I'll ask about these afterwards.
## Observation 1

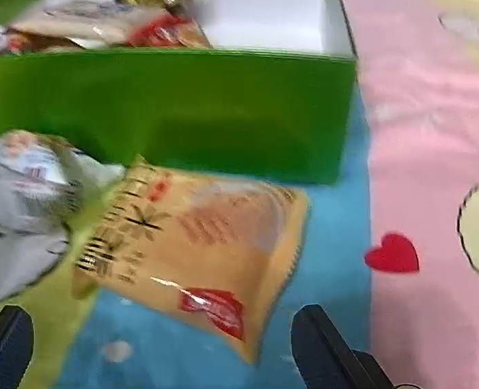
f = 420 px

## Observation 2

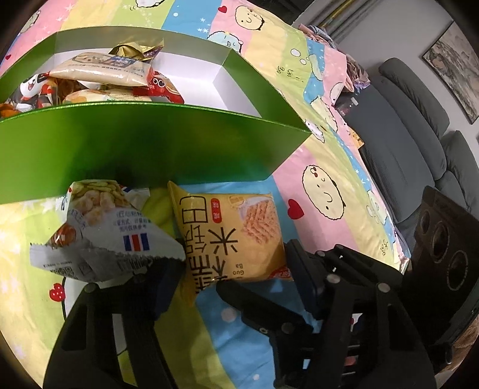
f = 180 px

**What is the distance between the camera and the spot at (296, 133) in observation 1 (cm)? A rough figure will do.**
The spot at (296, 133) in observation 1 is at a depth of 19 cm.

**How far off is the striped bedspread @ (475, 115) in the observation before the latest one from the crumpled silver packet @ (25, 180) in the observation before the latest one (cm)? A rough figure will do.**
The distance separating the crumpled silver packet @ (25, 180) in the observation before the latest one and the striped bedspread @ (475, 115) in the observation before the latest one is roughly 29 cm.

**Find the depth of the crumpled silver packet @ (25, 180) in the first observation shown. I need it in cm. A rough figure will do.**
The crumpled silver packet @ (25, 180) in the first observation shown sits 16 cm from the camera.

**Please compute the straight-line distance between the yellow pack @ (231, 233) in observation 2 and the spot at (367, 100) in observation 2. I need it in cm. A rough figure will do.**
The yellow pack @ (231, 233) in observation 2 and the spot at (367, 100) in observation 2 are 96 cm apart.

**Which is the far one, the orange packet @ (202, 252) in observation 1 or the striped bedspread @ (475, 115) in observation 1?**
Of the orange packet @ (202, 252) in observation 1 and the striped bedspread @ (475, 115) in observation 1, the one farther from the camera is the striped bedspread.

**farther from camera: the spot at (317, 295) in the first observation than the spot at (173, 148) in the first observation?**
no

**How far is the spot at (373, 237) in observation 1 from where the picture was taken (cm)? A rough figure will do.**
The range from the camera to the spot at (373, 237) in observation 1 is 20 cm.

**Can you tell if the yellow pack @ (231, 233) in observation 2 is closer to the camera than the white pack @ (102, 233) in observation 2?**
no

